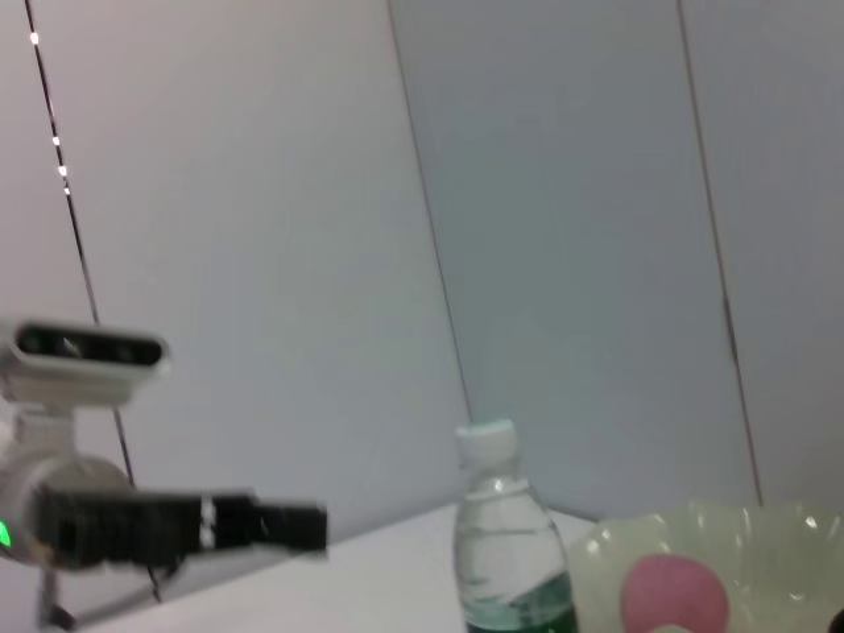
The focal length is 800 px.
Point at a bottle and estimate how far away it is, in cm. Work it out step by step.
Pixel: (509, 554)
Opposite edges: (454, 540), (554, 523)
Apparent size = sqrt((554 - 454)**2 + (540 - 523)**2) = 101 px
Actual size ~ 5.2 cm
Depth = focal length * actual size / apparent size = 800 * 5.2 / 101 = 41.2 cm
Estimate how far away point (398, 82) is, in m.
0.94
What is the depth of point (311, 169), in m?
0.88
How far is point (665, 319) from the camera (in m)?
0.65
